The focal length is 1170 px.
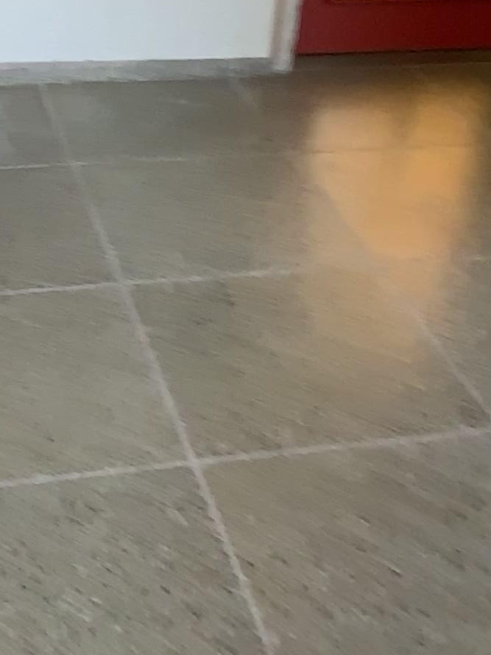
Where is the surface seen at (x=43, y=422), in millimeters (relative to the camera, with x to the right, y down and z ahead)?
(-419, 197, 2443)

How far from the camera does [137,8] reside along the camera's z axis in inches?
154

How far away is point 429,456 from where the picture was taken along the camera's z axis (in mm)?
2500

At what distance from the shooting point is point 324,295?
9.77ft

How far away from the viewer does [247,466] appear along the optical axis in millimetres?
2405

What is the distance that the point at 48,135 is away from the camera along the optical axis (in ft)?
11.7

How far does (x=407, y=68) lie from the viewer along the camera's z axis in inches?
171

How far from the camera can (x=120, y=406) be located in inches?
99.2

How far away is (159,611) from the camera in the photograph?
208 cm

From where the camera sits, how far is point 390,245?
10.6 feet

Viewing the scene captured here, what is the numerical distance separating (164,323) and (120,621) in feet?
2.96

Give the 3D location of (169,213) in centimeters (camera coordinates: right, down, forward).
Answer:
(-21, -32, 325)

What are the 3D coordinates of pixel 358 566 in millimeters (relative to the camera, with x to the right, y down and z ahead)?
(201, 429, 2218)
